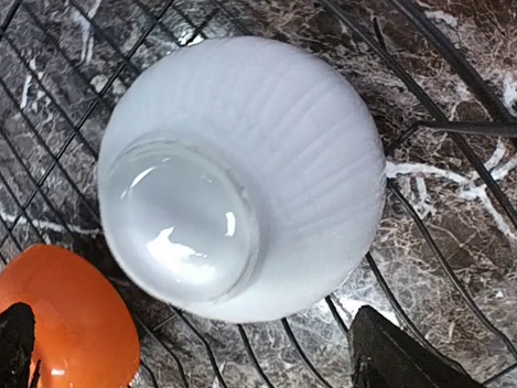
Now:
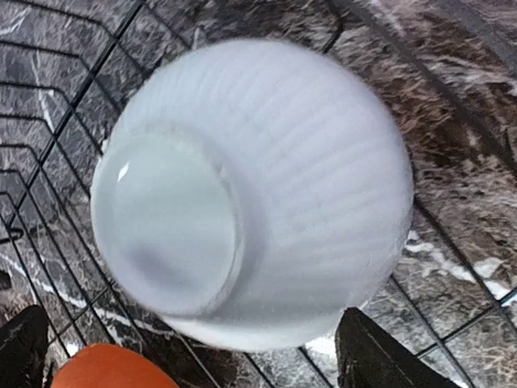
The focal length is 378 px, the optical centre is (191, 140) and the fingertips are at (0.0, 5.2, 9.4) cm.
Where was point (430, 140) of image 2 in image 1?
[306, 29]
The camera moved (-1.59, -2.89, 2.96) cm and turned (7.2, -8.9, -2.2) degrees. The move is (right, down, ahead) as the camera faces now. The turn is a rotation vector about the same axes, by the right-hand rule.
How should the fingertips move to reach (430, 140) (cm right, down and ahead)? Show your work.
Same point in image 1: (306, 29)
Lens distortion: too large to triangulate
Depth by eye: about 13.3 cm
Right of the camera: about 9.7 cm
Down from the camera: about 0.0 cm
From the fingertips = (right, down, depth) - fingertips = (9.7, 0.0, 13.3) - (0.0, 5.2, 9.4) = (9.7, -5.2, 3.9) cm
If I closed now, would that point be between the fingertips? no
